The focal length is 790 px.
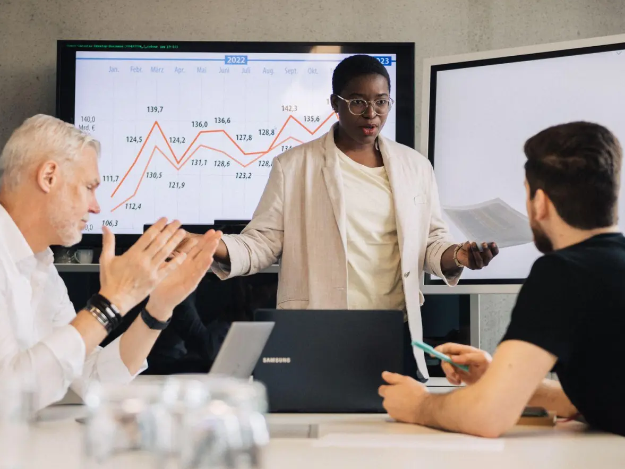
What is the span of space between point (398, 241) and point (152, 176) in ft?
4.65

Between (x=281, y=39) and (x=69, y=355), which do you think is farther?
(x=281, y=39)

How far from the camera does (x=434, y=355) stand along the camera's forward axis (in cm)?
158

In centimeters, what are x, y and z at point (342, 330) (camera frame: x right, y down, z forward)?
(6, 20, 163)

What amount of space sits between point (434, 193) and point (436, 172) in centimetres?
52

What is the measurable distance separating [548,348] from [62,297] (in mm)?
1276

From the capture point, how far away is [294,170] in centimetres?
265

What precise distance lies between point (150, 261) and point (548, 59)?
197cm

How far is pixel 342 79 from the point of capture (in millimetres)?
2568

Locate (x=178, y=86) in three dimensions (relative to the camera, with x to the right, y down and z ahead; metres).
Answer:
(-0.60, -0.66, 3.53)

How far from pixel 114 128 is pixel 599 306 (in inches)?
103

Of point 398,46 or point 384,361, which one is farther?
point 398,46

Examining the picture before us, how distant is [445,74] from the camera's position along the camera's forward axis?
10.5 feet

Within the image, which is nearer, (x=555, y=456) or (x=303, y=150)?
(x=555, y=456)

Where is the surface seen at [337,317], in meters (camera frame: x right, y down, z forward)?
(0.05, 0.17, 1.63)

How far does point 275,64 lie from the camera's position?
3538 millimetres

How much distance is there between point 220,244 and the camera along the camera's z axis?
7.81 ft

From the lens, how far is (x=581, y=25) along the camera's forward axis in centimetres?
381

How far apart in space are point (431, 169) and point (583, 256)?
4.37 feet

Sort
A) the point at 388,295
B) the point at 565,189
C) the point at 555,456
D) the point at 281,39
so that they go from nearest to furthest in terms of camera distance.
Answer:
the point at 555,456
the point at 565,189
the point at 388,295
the point at 281,39

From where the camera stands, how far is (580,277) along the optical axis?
4.50 ft

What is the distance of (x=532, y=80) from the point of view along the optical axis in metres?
3.05

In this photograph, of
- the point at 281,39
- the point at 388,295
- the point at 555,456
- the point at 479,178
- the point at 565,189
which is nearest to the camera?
the point at 555,456
